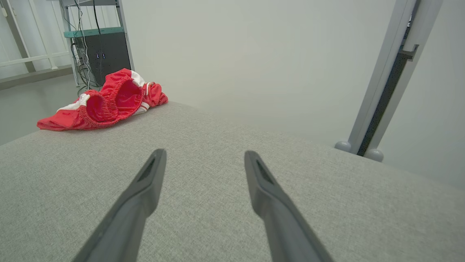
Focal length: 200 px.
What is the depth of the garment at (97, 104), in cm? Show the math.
True size ≈ 27.2 cm
Endpoints: (40, 128), (153, 82)
Apparent size = √((153 − 40)² + (128 − 82)²) = 122 px
Distance from the camera = focal length × true size ÷ apparent size = 200 × 27.2 ÷ 122 = 44.6 cm
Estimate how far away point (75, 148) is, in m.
0.331
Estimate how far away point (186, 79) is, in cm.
83.2
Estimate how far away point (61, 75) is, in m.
2.266
